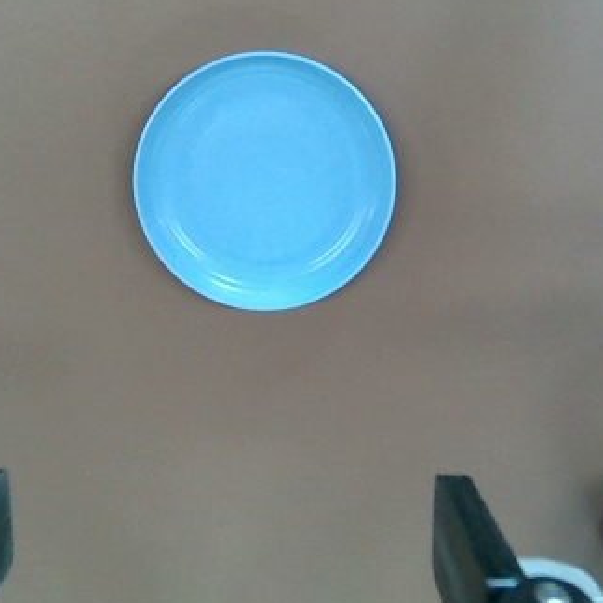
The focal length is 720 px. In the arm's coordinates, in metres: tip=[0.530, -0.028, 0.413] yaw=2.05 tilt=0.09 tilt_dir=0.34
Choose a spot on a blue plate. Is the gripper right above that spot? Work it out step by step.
Blue plate: pixel (265, 166)
Spot straight below the gripper: (263, 196)
Error right in the image ~ 0.001 m
Error up in the image ~ 0.024 m
Image right, in the arm's axes = (cos(yaw), sin(yaw)) = (cos(2.05), sin(2.05)) = (-0.461, 0.887)
Image up, in the arm's axes = (-sin(yaw), cos(yaw)) = (-0.887, -0.461)
Move = error right * image right + error up * image up = 0.001 * (-0.461, 0.887) + 0.024 * (-0.887, -0.461) = (-0.022, -0.010) m
Target = tip + move = (0.530, -0.028) + (-0.022, -0.010) = (0.508, -0.038) m
Length of the move = sqrt((-0.022)**2 + (-0.010)**2) = 0.024 m
Lined up (within 0.02 m)? 0.024 >= 0.02, so no
